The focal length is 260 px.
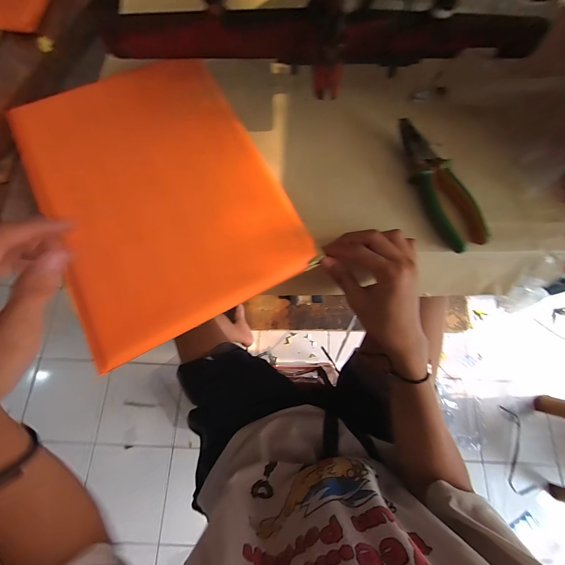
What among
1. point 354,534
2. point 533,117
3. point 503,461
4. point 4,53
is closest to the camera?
point 354,534

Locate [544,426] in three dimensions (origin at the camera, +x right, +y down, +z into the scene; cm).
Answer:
(109.6, 60.1, 110.1)

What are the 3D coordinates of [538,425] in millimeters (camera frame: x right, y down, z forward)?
(1086, 606, 1116)

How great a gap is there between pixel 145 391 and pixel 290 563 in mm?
998

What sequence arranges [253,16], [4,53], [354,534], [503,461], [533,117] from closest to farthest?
[354,534]
[253,16]
[533,117]
[4,53]
[503,461]

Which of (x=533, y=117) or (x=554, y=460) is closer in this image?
(x=533, y=117)

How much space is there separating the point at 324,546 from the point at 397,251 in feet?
0.912

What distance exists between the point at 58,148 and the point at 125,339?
0.243 metres

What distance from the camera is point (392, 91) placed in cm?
35.5

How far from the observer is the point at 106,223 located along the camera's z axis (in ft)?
0.897

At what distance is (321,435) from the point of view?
0.394m

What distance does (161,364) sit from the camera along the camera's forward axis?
106.1 centimetres

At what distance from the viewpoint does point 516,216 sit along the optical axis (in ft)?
1.048

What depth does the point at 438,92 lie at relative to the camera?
1.179 ft

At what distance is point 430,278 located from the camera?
1.083ft

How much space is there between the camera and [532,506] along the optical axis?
41.53 inches

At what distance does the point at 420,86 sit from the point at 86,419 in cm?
139.0

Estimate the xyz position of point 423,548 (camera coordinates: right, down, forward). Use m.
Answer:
(0.134, 0.251, 0.249)

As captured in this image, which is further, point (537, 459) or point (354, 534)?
point (537, 459)

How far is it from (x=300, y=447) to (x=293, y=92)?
49.6cm

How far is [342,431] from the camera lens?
1.350ft

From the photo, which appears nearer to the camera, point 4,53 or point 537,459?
point 4,53

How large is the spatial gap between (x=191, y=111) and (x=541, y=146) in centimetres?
41.6
